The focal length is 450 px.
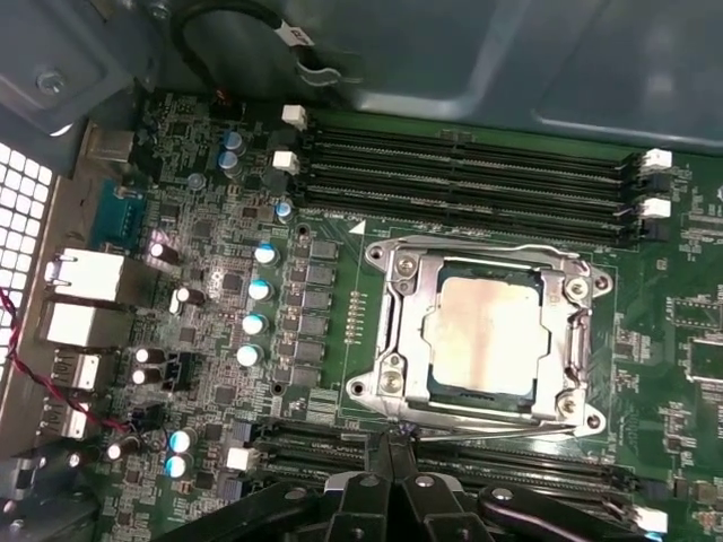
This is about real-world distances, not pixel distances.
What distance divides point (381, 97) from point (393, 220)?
5.5cm

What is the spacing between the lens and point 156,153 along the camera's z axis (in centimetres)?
19.9

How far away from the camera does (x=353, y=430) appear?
176 millimetres

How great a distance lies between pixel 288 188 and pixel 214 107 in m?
0.062

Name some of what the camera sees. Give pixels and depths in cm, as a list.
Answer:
- socket [395, 340]: 18.0 cm
- motherboard [205, 203]: 19.5 cm

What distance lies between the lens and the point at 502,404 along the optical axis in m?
0.176

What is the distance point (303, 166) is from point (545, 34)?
0.098m

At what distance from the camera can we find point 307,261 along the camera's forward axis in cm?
19.0

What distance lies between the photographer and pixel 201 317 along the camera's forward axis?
18.8cm

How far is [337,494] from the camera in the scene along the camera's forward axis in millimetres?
112

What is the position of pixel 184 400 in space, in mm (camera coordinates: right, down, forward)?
(-72, 50, 182)

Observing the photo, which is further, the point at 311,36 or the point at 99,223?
the point at 99,223

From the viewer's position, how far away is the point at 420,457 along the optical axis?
0.568 ft

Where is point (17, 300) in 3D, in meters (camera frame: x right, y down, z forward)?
(-0.116, 0.008, 0.150)

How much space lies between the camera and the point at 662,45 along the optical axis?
5.53 inches

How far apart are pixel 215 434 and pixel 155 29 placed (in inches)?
6.03

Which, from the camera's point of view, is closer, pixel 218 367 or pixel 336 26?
pixel 336 26
